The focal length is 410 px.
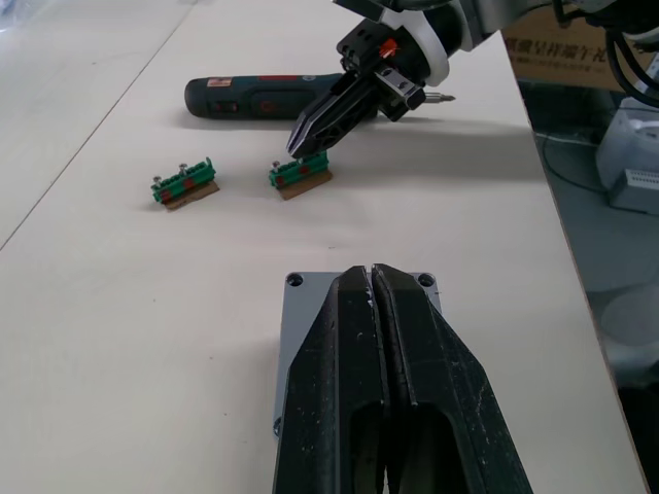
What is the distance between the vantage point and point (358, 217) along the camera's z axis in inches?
11.60

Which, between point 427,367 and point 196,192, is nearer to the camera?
point 427,367

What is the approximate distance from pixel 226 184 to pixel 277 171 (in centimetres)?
4.7

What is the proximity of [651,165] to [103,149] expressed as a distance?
1302 millimetres

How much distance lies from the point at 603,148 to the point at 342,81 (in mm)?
1221

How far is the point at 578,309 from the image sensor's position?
0.804ft

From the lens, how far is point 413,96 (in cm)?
25.5

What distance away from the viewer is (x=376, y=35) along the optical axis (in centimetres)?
26.8

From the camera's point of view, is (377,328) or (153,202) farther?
(153,202)

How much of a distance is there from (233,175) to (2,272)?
0.569 ft

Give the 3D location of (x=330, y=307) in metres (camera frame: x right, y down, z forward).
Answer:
(0.000, 0.011, 0.075)

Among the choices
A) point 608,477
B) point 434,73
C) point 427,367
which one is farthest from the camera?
point 434,73

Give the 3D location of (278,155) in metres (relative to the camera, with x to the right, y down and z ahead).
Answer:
(-0.044, -0.076, 0.340)

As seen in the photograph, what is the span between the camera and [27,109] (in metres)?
0.398

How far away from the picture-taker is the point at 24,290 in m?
0.264

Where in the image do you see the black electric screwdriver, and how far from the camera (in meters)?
(258, 95), 0.347 meters

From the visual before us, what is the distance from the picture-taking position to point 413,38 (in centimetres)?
26.2

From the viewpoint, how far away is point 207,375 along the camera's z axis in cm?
22.5
